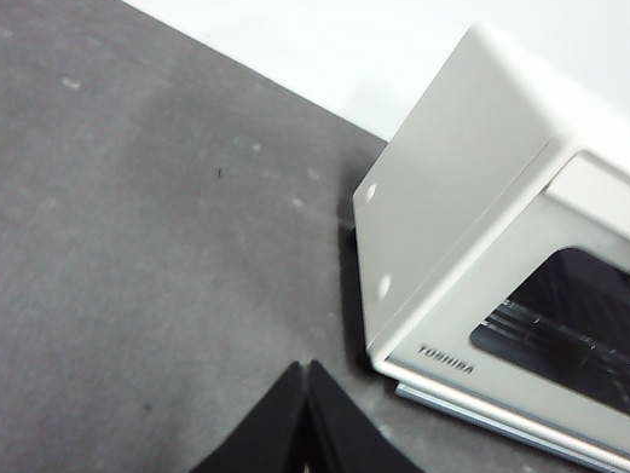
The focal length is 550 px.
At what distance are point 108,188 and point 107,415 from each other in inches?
7.19

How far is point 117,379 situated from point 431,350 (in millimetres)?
184

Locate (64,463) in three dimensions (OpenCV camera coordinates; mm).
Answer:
(-109, 99, 237)

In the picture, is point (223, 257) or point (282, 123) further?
point (282, 123)

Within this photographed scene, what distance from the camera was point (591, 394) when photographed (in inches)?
14.73

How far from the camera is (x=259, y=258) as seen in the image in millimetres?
420

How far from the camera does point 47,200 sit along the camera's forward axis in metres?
0.35

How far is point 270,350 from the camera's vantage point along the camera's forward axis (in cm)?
35.3

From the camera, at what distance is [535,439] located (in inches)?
15.32

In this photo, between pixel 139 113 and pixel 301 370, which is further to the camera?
pixel 139 113

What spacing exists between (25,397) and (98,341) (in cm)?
4.8

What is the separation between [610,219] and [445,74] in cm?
19.8

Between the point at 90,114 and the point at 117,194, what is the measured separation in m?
0.10

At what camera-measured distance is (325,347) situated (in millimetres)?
381

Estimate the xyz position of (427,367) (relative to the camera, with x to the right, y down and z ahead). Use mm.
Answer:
(72, 83, 351)

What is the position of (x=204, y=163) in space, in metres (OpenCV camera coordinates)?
(-0.097, -0.064, 0.483)

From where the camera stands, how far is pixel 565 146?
0.859ft

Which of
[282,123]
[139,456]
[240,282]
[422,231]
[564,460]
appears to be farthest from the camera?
[282,123]

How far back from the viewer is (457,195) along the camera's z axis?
0.33m

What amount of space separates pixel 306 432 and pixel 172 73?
1.788 feet

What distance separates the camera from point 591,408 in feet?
1.23

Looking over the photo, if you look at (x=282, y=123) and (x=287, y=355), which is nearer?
(x=287, y=355)

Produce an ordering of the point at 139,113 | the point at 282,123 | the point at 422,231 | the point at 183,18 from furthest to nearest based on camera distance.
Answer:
the point at 183,18
the point at 282,123
the point at 139,113
the point at 422,231
